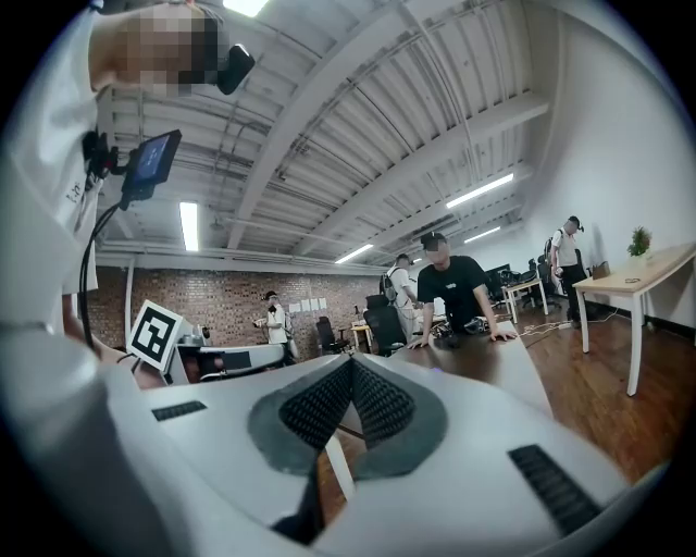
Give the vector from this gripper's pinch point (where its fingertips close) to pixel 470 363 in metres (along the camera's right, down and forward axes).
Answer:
(0.559, 0.356, 0.492)

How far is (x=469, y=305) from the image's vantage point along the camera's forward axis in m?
1.051

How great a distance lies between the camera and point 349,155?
1.832m

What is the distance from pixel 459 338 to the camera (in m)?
0.977

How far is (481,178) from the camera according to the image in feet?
7.928

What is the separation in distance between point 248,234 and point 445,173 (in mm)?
3933

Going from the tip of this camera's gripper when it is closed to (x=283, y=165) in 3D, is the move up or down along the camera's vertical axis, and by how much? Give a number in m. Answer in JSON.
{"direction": "up", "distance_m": 1.420}

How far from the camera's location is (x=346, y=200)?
2767mm

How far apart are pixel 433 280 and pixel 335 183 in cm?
201.4

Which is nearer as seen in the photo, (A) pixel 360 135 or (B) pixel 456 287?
(B) pixel 456 287

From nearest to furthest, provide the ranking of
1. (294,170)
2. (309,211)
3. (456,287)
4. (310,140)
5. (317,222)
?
(456,287), (310,140), (294,170), (309,211), (317,222)

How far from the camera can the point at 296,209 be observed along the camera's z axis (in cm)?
271.3

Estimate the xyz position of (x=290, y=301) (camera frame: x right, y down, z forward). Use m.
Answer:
(-1.462, 0.670, 3.894)

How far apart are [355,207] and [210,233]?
109.93 inches

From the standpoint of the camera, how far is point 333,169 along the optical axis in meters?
2.022

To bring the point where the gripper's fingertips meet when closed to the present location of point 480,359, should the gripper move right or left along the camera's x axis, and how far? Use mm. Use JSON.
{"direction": "right", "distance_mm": 616}

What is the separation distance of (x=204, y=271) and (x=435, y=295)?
12.825 feet

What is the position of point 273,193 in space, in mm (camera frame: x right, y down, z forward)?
(-1152, -1232, 2193)

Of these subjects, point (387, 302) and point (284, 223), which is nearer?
point (387, 302)

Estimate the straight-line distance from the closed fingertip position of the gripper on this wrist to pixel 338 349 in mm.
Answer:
3917

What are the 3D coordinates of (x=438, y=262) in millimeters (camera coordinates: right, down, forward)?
(614, -84, 1052)

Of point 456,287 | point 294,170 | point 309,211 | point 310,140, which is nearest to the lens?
point 456,287

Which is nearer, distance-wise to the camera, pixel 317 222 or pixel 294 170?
pixel 294 170

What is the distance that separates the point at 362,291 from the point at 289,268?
9.344ft

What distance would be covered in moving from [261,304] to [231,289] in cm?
72.3

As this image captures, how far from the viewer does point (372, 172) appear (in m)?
2.196

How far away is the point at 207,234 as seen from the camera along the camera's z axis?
100.09 inches
